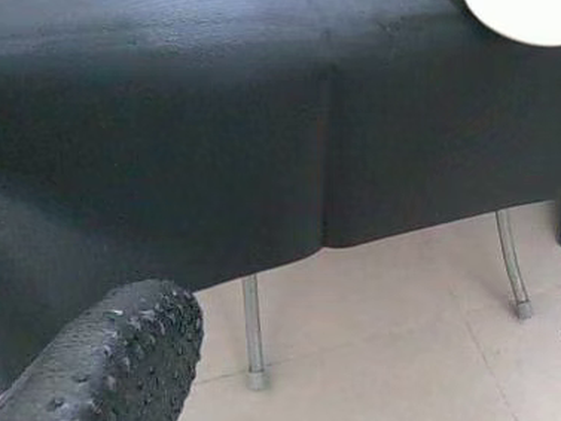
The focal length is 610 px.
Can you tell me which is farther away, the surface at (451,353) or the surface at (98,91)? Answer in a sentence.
That's the surface at (451,353).

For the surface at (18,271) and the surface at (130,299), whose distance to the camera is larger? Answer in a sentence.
It's the surface at (18,271).

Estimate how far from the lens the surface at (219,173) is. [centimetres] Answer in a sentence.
The camera is 23.7 centimeters from the surface at (219,173).

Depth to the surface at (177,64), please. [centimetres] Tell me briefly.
Looks like 21.3 centimeters.

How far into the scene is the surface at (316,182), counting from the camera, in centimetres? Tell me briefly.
Somewhere near 25.7 centimeters.

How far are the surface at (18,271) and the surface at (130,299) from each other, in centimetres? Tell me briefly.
Estimated: 15.7 centimeters.

